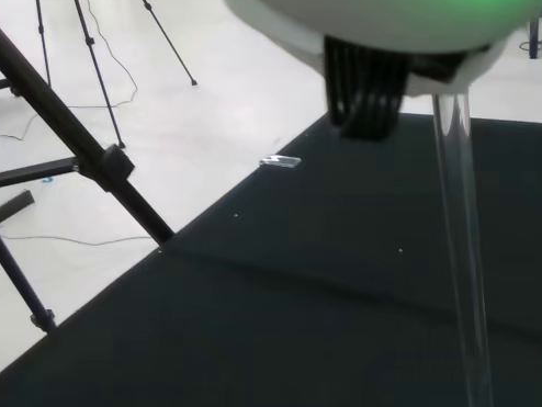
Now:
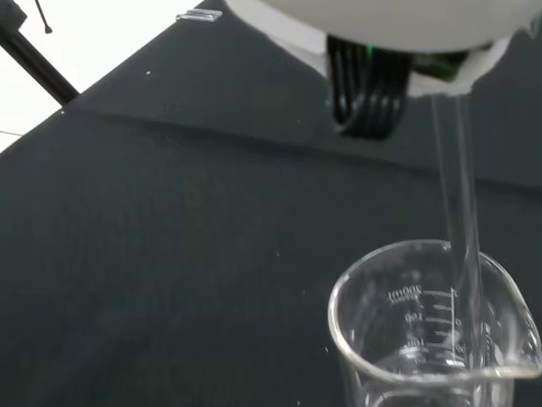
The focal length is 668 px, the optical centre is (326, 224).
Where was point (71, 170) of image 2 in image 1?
[168, 309]
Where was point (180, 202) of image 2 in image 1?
[267, 344]
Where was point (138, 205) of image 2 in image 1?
[229, 346]
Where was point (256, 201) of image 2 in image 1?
[336, 346]
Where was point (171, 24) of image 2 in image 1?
[255, 169]
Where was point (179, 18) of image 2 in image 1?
[262, 163]
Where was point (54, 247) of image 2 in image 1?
[154, 385]
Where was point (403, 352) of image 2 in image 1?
out of view
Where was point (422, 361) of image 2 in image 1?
out of view
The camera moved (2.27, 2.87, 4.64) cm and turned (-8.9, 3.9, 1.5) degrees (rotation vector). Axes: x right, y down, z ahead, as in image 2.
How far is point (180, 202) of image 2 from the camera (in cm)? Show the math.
In image 1: (267, 344)
Lens distortion: small
With the camera's turn undone = (267, 344) rotated by (8.9, -3.9, -1.5) degrees = (224, 242)
Disparity in x = 224 - 180 = 44 px
Pixels from centre = 224 - 326 = -102 px
Depth = (focal length × move right - pixels from centre × move ahead) / disparity = (668 × 2.27 - (-102) × 4.64) / 44 = (1516.36 - (-473.28)) / 44 = 1989.64 / 44 = 45.2 cm
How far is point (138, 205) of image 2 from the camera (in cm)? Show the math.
In image 1: (229, 346)
Lens distortion: small
With the camera's turn undone = (229, 346) rotated by (8.9, -3.9, -1.5) degrees = (186, 245)
Disparity in x = 186 - 138 = 48 px
Pixels from centre = 186 - 326 = -140 px
Depth = (focal length × move right - pixels from centre × move ahead) / disparity = (668 × 2.27 - (-140) × 4.64) / 48 = (1516.36 - (-649.6)) / 48 = 2165.96 / 48 = 45.1 cm
